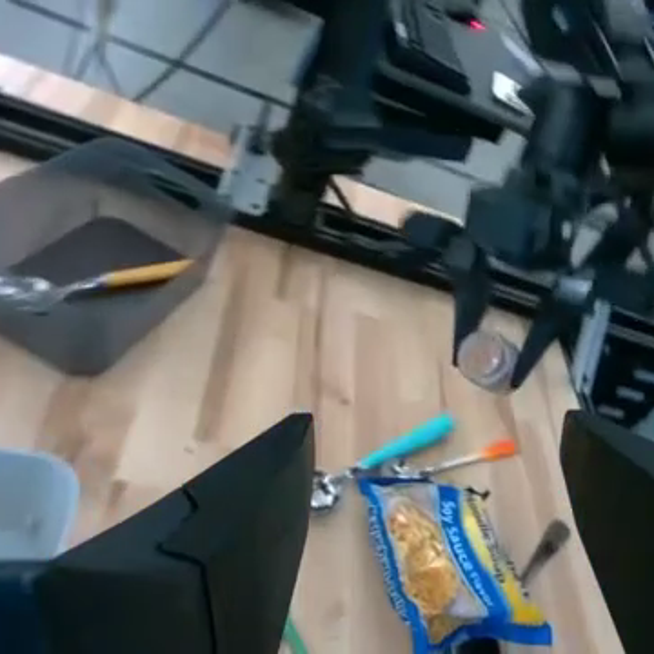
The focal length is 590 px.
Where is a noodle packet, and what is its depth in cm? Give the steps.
Position in the image: (458, 596)
Edge pixels: (388, 591), (496, 543)
Span in the image = sqrt((496 - 388)^2 + (591 - 543)^2) = 118 px
Physical span ≈ 8.6 cm
Depth = focal length * physical span / span in the image = 590 * 8.6 / 118 = 43.0 cm
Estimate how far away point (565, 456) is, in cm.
10.5
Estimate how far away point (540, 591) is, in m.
0.48
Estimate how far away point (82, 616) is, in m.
0.04
